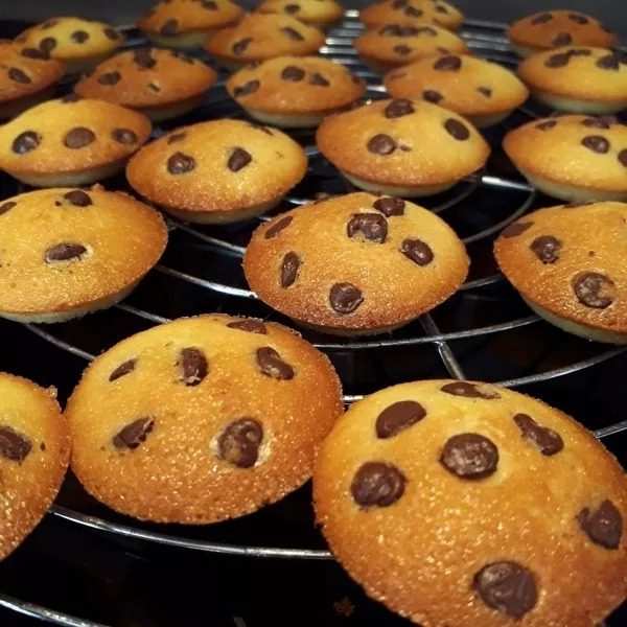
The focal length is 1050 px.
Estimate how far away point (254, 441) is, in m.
0.24
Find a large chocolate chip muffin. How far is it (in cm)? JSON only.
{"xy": [201, 419], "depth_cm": 24.4}
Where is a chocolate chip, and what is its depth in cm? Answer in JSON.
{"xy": [507, 587], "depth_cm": 21.6}
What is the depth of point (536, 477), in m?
0.23
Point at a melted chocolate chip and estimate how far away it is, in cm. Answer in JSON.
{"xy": [377, 485], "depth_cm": 23.1}
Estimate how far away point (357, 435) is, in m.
0.24
